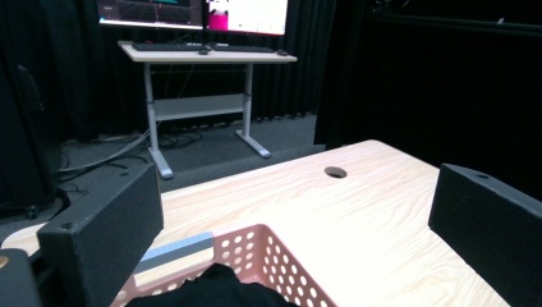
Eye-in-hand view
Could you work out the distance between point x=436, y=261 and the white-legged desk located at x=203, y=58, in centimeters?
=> That's roughly 148.2 cm.
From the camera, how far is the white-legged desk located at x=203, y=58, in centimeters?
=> It's roughly 155.6 cm from the lens.
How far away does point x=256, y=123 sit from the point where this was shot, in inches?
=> Its depth is about 108.2 in.
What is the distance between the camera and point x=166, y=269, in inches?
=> Point x=166, y=269 sits about 13.9 in away.
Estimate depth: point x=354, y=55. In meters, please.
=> It's 1.634 m away.
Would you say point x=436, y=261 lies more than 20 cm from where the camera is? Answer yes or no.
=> Yes.
